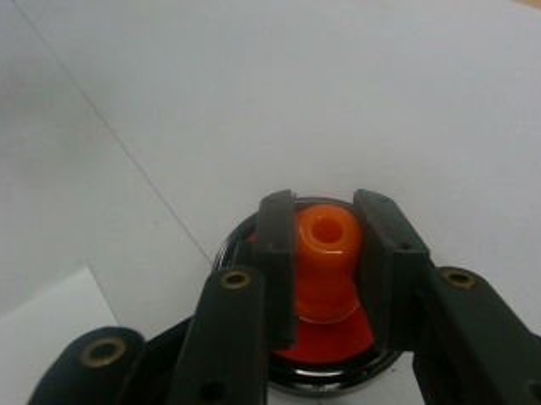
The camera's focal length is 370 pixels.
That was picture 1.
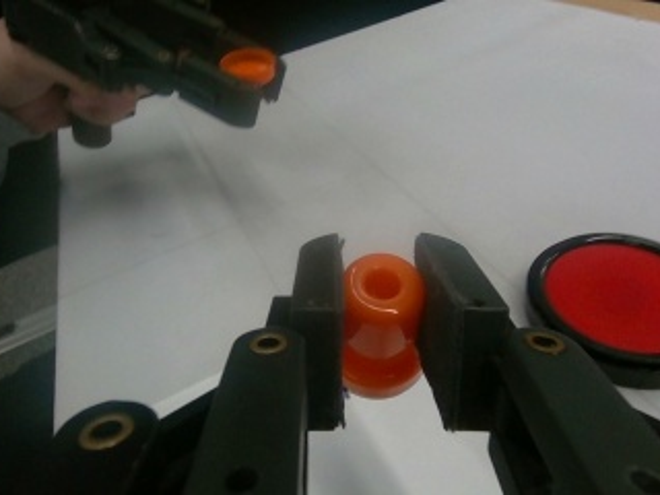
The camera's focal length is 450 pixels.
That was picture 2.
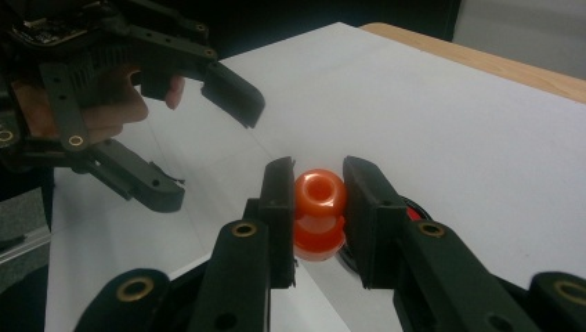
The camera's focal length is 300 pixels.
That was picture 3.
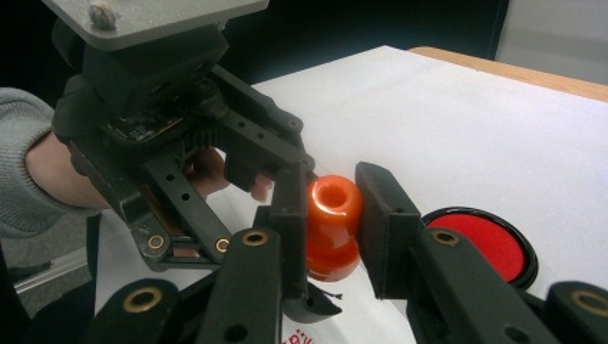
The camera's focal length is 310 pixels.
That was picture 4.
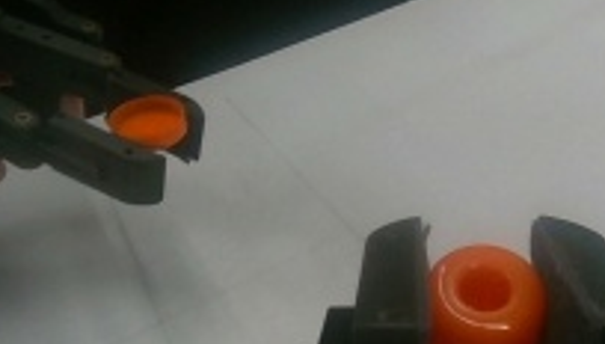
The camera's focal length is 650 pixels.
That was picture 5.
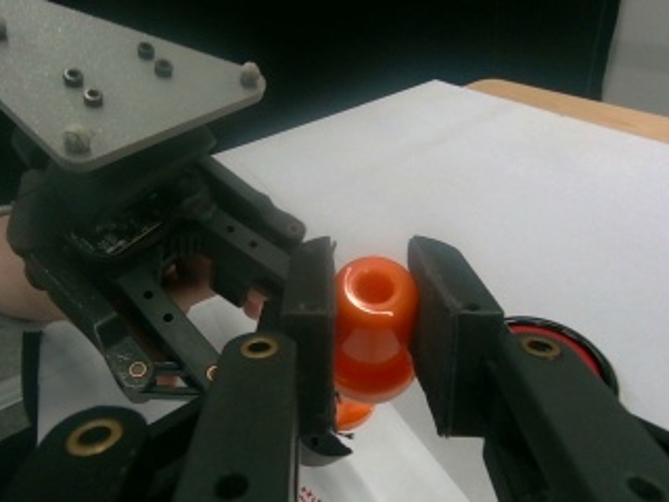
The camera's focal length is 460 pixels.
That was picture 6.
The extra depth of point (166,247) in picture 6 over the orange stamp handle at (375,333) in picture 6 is 68 mm.
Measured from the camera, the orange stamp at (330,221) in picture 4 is 89 mm away.
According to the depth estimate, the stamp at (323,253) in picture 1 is 90 mm from the camera.
